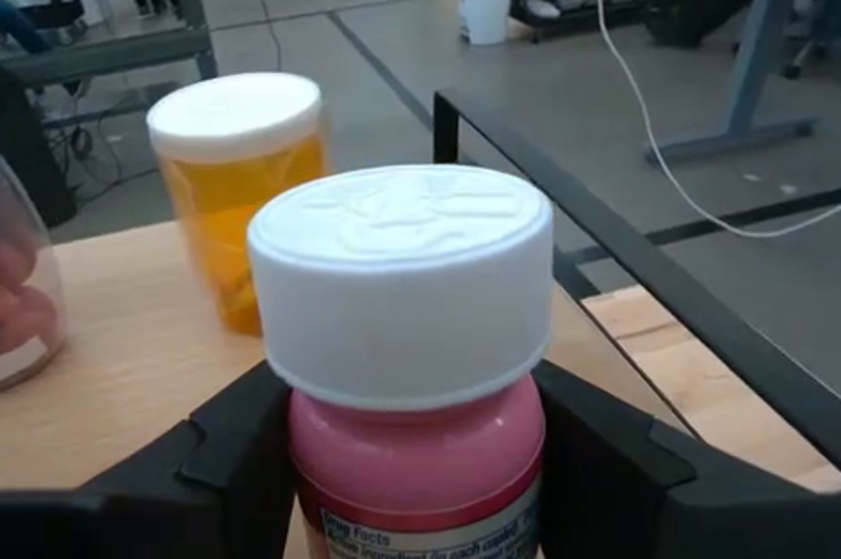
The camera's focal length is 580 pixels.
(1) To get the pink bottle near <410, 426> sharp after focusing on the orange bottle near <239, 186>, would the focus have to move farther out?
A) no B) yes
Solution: A
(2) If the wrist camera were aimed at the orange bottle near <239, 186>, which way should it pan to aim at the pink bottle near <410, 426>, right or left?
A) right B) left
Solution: A
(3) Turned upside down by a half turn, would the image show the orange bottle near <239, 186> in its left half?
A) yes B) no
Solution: B
